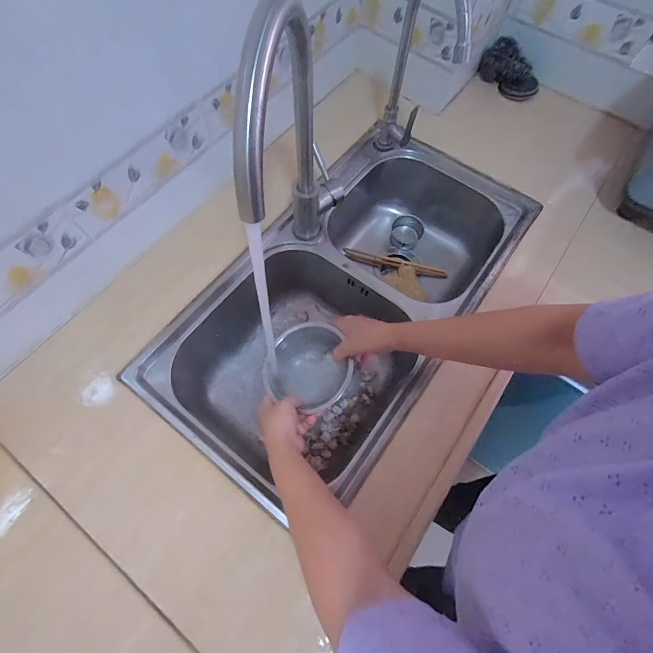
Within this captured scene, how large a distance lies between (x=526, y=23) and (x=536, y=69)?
85mm

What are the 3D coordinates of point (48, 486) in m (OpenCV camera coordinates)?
(-0.360, 0.206, 0.440)

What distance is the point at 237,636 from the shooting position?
0.397 m

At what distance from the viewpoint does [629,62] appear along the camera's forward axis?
26.74 inches

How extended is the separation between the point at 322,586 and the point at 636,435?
0.879 ft

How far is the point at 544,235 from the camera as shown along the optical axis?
68.7 centimetres

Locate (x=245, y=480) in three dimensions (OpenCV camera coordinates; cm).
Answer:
(-10.8, 20.6, 45.9)

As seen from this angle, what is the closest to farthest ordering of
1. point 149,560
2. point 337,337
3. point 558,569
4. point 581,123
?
1. point 558,569
2. point 149,560
3. point 337,337
4. point 581,123

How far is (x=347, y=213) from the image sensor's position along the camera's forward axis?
2.574ft

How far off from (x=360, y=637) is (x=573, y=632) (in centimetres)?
13.2

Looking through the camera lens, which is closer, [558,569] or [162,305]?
[558,569]

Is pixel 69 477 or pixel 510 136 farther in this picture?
pixel 510 136

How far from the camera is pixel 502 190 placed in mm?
668

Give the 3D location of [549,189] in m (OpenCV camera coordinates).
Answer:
(0.528, -0.325, 0.839)

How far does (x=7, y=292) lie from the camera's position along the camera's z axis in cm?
44.4

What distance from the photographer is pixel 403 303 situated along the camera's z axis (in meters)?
0.588

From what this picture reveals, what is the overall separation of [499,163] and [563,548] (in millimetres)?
846

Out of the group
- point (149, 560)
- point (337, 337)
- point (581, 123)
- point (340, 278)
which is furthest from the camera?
point (581, 123)

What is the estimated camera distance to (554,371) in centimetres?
39.3

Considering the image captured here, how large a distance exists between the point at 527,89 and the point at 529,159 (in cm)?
13.9

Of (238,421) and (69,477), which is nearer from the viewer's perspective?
(69,477)

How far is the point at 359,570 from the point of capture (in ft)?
1.019

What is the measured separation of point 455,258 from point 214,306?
537 mm
